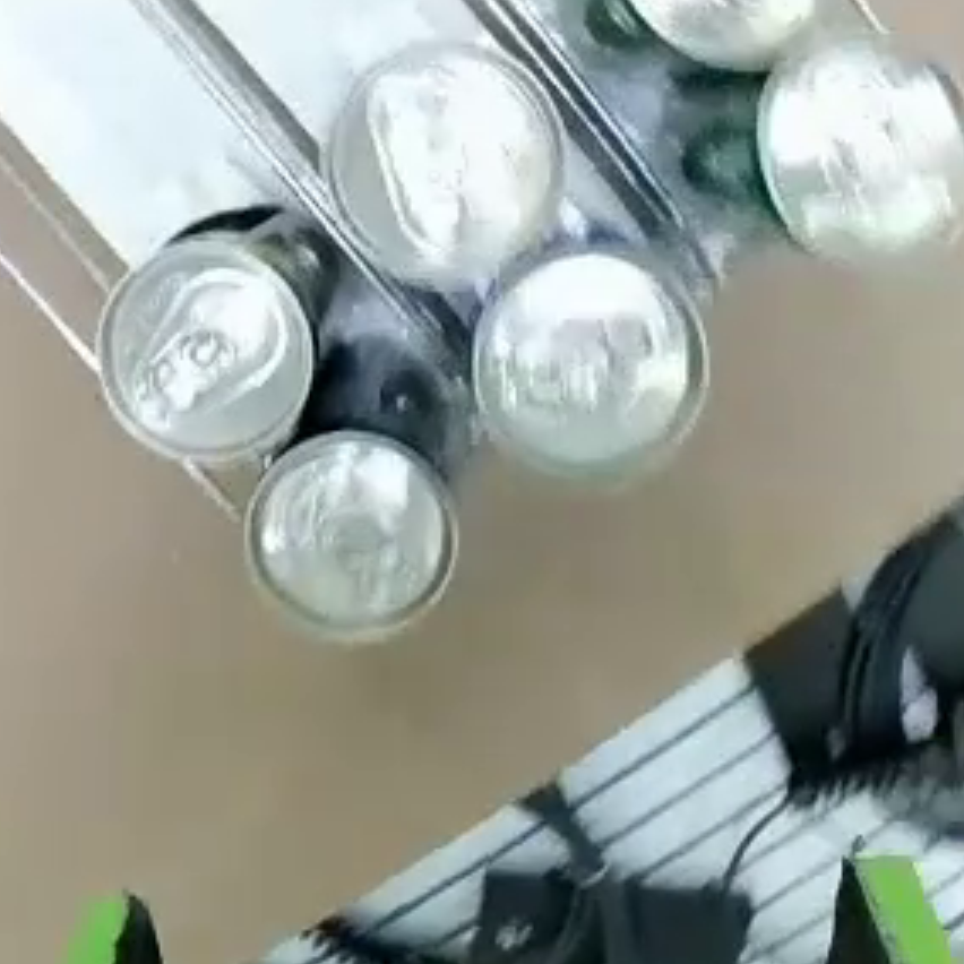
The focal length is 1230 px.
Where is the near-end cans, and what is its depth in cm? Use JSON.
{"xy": [442, 161], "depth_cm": 24.9}
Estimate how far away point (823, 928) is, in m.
0.653
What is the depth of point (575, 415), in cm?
26.5
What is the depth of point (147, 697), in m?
0.454
